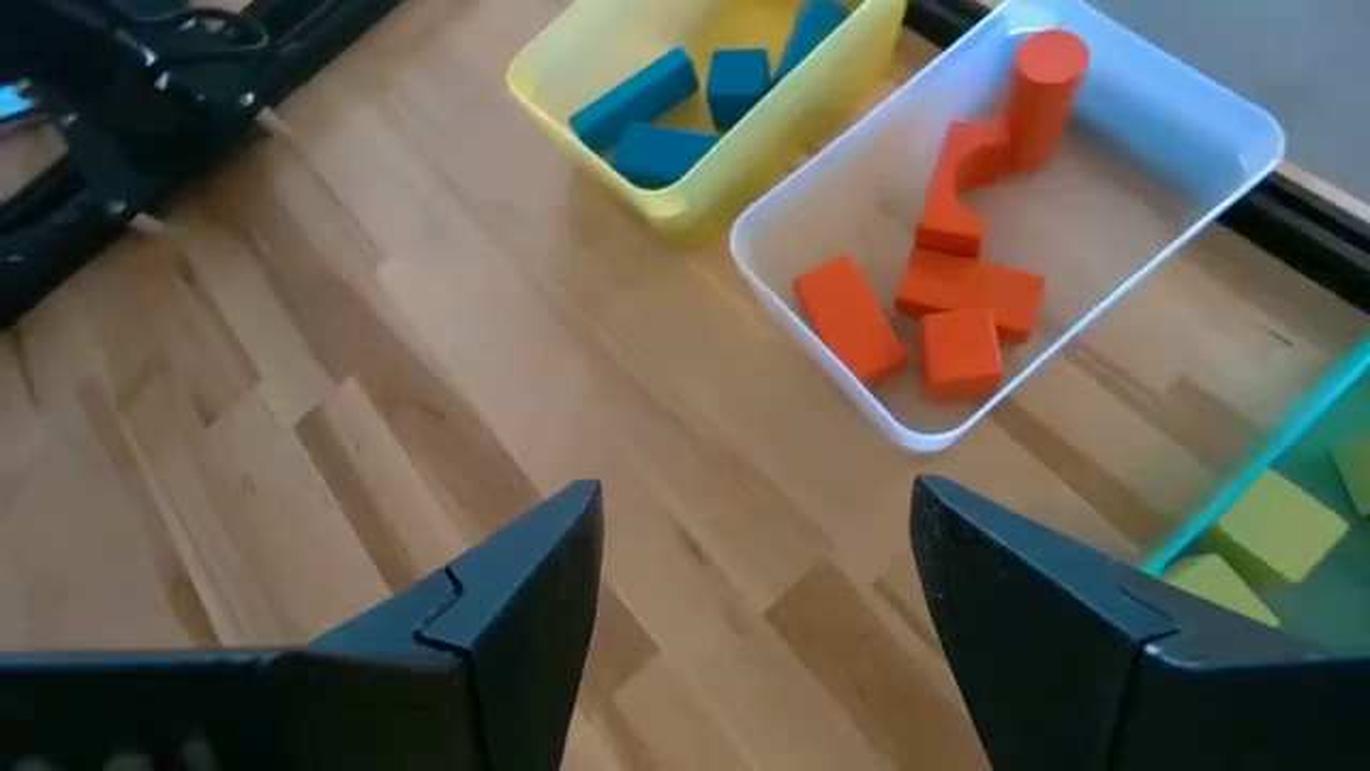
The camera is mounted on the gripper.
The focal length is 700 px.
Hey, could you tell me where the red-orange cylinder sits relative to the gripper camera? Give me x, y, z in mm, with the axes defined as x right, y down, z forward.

(153, -143, 295)

